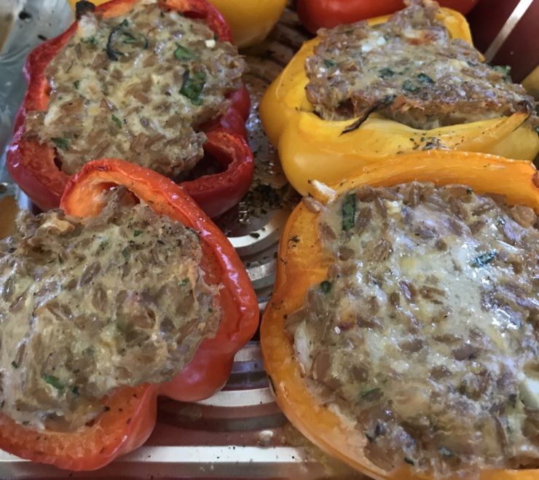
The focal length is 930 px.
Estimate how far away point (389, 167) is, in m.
0.292
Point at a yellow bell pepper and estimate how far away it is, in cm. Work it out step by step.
Position in the image: (376, 132)
Edge pixels: (264, 128), (531, 128)
Apparent size = 531 - 264 = 267 px
True size ≈ 8.8 cm
Depth = focal length × true size / apparent size = 930 × 8.8 / 267 = 30.7 cm
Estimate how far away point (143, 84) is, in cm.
31.2
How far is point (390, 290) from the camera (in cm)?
26.7
